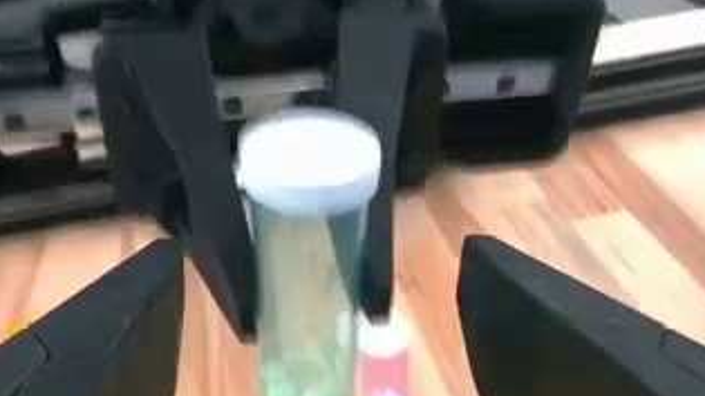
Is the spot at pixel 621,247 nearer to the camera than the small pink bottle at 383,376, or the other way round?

The small pink bottle at 383,376.

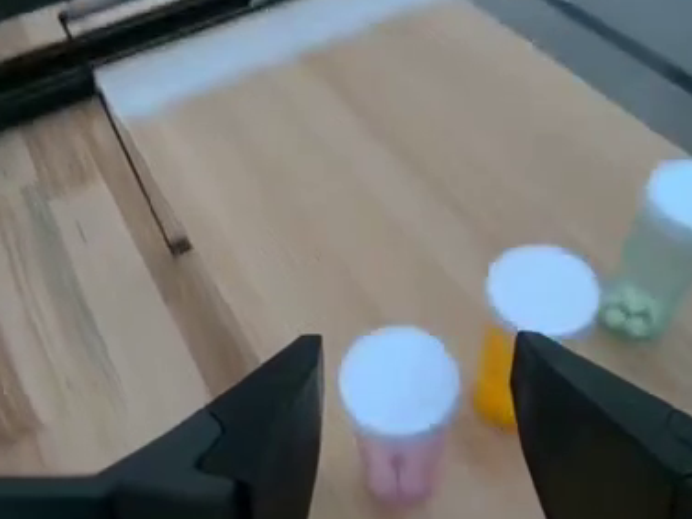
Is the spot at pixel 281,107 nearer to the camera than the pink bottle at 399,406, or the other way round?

The pink bottle at 399,406.

